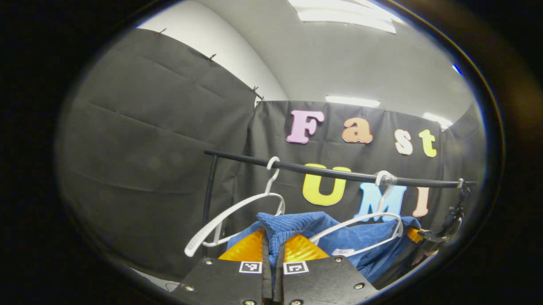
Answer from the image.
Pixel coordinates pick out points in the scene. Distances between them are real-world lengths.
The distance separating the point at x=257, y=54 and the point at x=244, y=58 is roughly 0.5 metres.
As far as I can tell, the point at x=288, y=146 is 1.1 metres from the camera.
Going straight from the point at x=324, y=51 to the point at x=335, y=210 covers 2.4 metres.
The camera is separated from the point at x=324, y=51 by 1.5 metres.
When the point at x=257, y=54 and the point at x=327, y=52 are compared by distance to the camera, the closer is the point at x=327, y=52.
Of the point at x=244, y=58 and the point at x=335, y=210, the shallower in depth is the point at x=335, y=210.
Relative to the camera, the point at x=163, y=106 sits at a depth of 0.6 metres.
